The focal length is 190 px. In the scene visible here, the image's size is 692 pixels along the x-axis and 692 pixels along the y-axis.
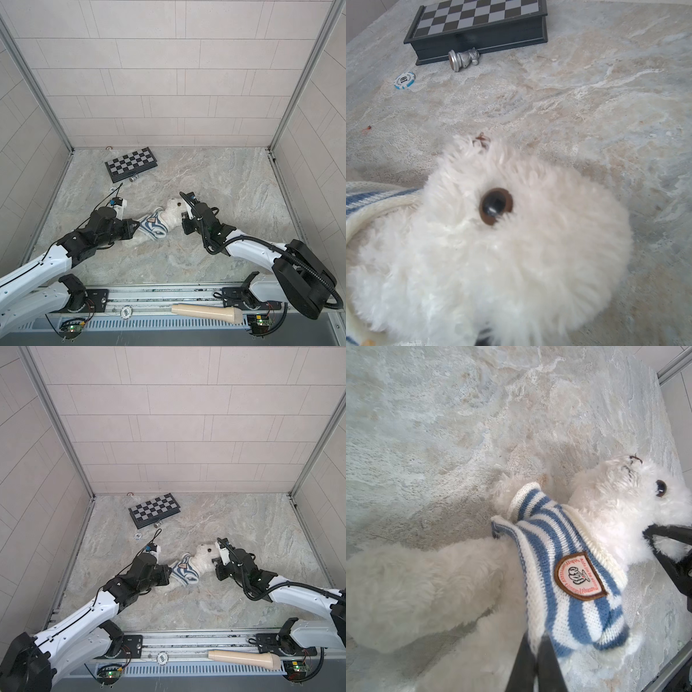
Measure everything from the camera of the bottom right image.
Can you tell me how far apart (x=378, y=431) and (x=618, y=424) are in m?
0.429

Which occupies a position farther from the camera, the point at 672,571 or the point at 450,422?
the point at 450,422

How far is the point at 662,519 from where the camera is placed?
0.181 metres

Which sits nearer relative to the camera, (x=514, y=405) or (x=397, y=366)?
(x=397, y=366)

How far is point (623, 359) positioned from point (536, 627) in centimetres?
66.2

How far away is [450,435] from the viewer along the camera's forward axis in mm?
222

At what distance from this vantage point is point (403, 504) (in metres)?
0.184

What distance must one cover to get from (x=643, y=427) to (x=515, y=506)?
478 millimetres

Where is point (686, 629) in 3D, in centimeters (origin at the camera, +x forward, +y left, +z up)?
(37.8, -36.5, -22.5)

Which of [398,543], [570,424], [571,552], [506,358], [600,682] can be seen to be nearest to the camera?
[571,552]

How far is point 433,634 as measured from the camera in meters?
0.169

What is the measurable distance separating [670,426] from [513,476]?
0.698m

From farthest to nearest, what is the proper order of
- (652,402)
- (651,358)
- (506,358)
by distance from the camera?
1. (651,358)
2. (652,402)
3. (506,358)

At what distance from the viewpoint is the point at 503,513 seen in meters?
0.227

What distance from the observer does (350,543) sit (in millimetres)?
160

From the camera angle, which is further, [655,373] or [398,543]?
[655,373]

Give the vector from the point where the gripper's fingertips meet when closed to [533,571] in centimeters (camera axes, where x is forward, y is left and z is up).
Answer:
(0.5, 0.0, 3.1)

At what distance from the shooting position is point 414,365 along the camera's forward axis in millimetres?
221

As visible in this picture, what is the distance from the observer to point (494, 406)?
10.25 inches

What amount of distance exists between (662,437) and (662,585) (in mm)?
402

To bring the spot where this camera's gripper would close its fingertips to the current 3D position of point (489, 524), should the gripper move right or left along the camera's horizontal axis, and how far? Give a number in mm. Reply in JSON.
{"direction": "left", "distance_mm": 39}

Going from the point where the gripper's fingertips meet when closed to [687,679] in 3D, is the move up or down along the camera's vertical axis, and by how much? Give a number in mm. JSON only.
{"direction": "down", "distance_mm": 225}

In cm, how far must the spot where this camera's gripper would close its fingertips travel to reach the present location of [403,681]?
13.1

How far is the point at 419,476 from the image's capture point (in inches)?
7.73

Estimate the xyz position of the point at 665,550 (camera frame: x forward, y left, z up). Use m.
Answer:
(0.189, -0.155, -0.031)

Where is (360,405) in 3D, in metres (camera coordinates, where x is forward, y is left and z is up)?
(0.188, 0.138, 0.093)

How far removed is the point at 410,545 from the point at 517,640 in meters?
0.121
